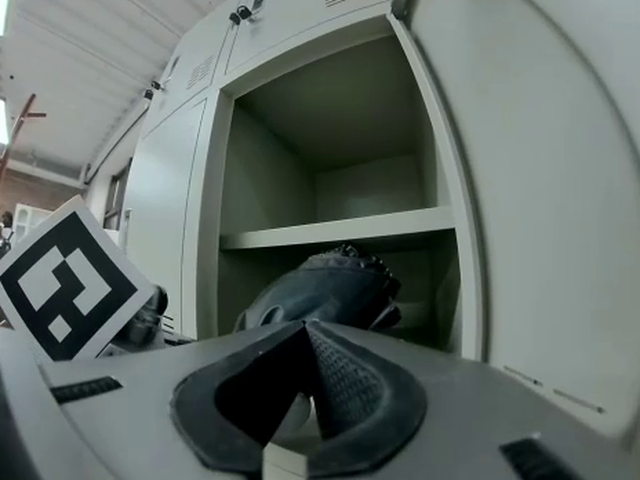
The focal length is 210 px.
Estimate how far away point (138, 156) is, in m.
0.390
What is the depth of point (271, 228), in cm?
39.6
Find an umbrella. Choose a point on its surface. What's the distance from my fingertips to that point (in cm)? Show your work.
Where the fingertips would meet: at (292, 316), depth ≈ 10.7 cm
Umbrella: at (324, 277), depth ≈ 16.5 cm
Forward = object depth - fingertip depth = 16.5 - 10.7 = 5.8 cm
Right of the fingertips ≈ 2.3 cm
Down from the fingertips ≈ -0.4 cm
Straight-line distance = sqrt(forward^2 + right^2 + down^2) = sqrt(5.8^2 + 2.3^2 + (-0.4)^2) = 6.3 cm
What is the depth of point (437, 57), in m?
0.130
